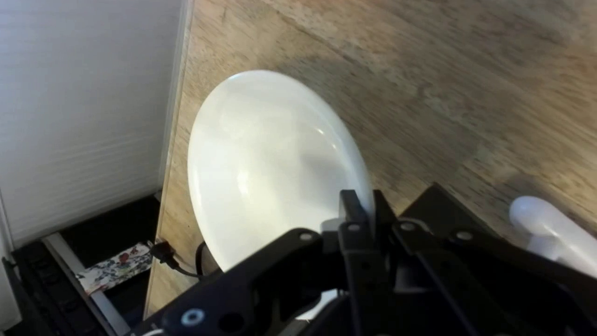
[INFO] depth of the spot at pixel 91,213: 167.9 cm.
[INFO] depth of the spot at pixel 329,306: 9.1 cm.
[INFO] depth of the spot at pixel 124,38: 125.3 cm.
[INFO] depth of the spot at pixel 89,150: 145.7 cm.
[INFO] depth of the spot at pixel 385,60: 22.1 cm.
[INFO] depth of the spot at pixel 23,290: 133.9 cm.
